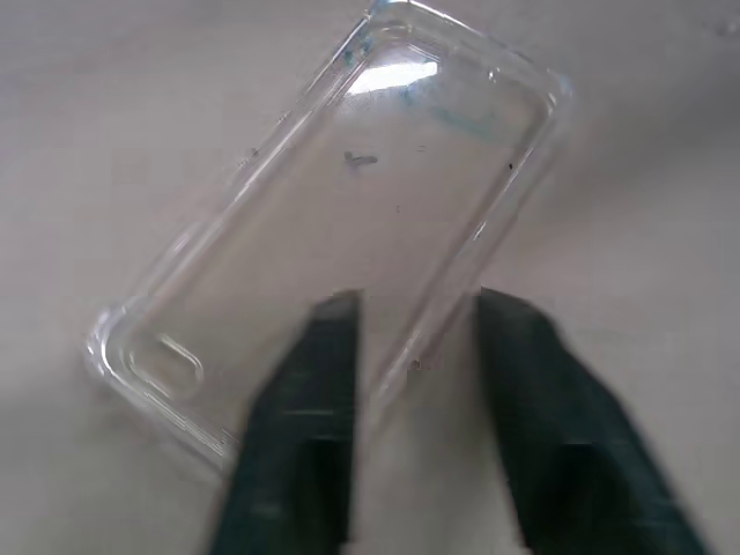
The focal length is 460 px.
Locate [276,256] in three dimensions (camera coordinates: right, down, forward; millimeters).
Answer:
(-22, -6, 110)

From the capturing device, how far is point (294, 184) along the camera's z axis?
0.115m

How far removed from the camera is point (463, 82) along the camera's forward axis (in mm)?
123

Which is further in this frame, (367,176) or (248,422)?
(367,176)

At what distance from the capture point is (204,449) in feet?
0.310

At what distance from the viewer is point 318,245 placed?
0.362ft

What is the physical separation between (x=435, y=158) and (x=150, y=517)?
0.337ft

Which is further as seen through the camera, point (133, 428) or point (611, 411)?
point (133, 428)

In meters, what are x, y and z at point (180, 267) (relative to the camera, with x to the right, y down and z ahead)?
(-0.045, -0.003, 0.108)

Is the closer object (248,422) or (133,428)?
(248,422)

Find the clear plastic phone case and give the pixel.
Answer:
(334, 231)

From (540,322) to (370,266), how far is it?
4.0 centimetres

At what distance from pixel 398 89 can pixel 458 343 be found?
7.0cm

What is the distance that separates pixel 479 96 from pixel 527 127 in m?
0.016

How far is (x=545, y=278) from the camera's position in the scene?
10.3cm

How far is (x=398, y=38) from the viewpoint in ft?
0.417

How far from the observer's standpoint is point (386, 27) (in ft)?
0.419

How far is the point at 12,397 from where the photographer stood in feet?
0.323
